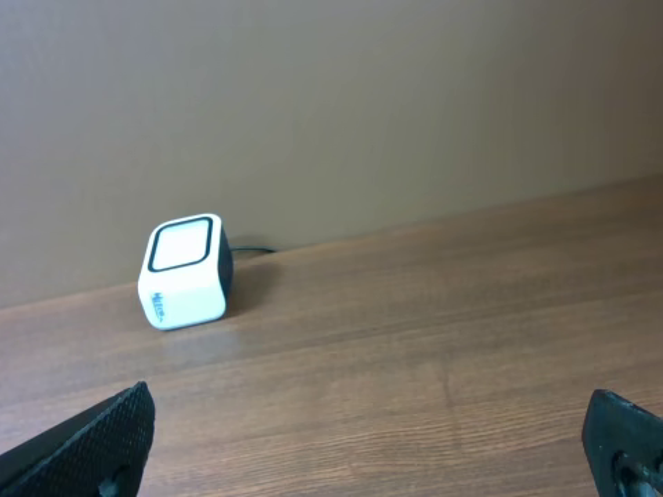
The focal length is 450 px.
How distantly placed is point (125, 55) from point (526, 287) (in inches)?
20.45

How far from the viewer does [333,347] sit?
422 millimetres

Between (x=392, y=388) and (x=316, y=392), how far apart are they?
0.207 ft

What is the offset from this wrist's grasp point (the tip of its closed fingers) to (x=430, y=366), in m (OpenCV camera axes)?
(0.075, 0.064, 0.274)

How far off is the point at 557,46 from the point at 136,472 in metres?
0.620

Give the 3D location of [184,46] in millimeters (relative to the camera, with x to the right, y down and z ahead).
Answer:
(-170, -235, 533)

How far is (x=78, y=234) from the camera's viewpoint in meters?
0.632

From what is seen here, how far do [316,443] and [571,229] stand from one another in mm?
396

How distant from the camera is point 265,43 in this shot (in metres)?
0.532

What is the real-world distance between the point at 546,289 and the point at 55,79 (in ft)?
1.962

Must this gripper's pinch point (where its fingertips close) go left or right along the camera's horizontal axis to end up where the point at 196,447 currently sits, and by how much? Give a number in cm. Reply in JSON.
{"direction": "left", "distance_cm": 10.9}

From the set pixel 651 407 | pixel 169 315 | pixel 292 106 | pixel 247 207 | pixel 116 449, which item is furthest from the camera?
pixel 247 207

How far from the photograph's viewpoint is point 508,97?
558 mm

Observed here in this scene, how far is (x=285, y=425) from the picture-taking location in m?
0.346

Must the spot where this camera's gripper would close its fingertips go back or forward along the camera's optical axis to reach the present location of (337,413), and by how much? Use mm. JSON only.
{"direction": "forward", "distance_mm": 251}

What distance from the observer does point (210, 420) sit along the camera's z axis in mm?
373

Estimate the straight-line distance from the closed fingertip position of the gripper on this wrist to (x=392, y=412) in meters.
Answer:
0.257

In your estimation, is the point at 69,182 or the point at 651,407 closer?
the point at 651,407

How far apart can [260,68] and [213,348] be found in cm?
32.9

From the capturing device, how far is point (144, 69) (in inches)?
21.44

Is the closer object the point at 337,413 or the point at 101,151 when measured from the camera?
the point at 337,413

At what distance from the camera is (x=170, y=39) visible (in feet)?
1.741

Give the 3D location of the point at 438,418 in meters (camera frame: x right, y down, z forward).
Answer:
(0.078, 0.123, 0.318)

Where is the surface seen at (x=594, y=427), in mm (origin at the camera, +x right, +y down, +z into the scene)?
(54, 37, 87)

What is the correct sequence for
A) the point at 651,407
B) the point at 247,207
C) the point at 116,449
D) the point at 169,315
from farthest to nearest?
the point at 247,207, the point at 169,315, the point at 651,407, the point at 116,449

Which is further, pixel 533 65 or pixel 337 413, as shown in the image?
pixel 533 65

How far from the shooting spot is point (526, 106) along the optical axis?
56.3cm
